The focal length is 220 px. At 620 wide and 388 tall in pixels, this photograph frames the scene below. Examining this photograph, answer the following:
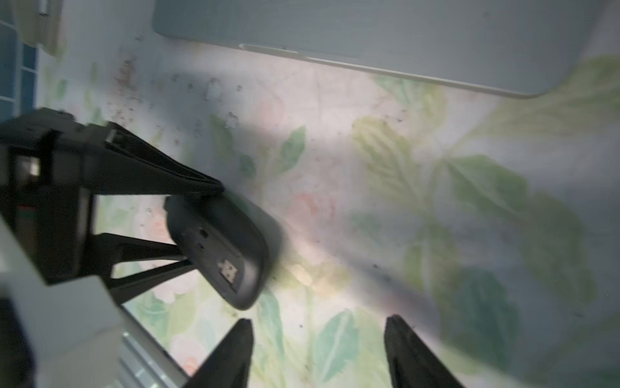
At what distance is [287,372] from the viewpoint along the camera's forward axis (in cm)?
15.8

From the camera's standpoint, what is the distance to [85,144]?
0.105 metres

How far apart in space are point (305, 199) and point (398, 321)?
0.284 feet

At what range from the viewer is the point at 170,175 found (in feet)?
0.452

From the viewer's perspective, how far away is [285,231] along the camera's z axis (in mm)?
157

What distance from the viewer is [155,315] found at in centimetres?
23.6

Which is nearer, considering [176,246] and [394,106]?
[394,106]

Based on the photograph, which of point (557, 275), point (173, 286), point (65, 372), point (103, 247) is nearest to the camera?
point (65, 372)

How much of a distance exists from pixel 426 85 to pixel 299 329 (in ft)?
0.534

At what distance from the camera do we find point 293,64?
154 millimetres

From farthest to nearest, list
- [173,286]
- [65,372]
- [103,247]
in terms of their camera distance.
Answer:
[173,286] → [103,247] → [65,372]

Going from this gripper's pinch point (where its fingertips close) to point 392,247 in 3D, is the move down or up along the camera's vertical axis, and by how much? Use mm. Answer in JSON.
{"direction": "up", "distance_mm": 26}

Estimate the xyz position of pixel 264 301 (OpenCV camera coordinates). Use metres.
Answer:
(-0.036, 0.072, 0.167)

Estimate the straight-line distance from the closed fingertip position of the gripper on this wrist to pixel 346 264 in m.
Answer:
0.048

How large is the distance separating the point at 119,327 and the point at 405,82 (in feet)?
0.524

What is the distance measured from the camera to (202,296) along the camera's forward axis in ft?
0.655

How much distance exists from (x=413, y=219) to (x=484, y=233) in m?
0.032

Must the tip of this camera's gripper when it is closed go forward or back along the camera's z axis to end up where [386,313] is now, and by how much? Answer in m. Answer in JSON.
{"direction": "forward", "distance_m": 0.031}

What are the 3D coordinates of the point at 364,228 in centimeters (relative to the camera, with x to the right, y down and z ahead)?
(3.1, 1.6, 13.2)

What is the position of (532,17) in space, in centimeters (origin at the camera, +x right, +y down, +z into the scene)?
(9.2, -7.2, 9.1)

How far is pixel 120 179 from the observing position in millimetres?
117

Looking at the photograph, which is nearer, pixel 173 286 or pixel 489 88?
pixel 489 88

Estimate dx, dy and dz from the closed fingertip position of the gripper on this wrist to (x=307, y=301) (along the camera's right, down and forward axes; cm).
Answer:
(-0.4, 1.4, 5.5)

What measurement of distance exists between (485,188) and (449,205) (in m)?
0.017

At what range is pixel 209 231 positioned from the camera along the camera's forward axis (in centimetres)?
15.7

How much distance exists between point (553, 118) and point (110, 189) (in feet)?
0.702

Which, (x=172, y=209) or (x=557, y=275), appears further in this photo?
(x=172, y=209)
